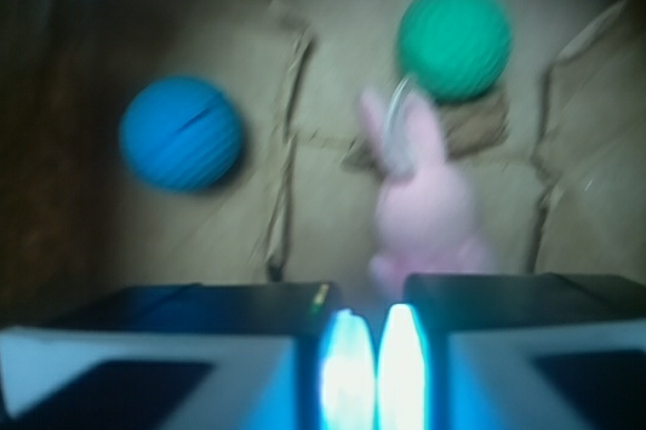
Question: Is a right pan the correct fix for the blue ball at (181, 133) being off-centre?
Answer: no

Question: Which way would a fan aimed from the pink bunny at the blue ball at (181, 133) push the air, right or left as seen by the camera?
Answer: left

Question: Measuring in pixels up from the bottom edge of the photo, is the pink bunny at a greater height than the blue ball at (181, 133)?
Answer: no

Question: To slide the pink bunny to the horizontal centre of the photo, which way should it move, left or right?
Answer: left

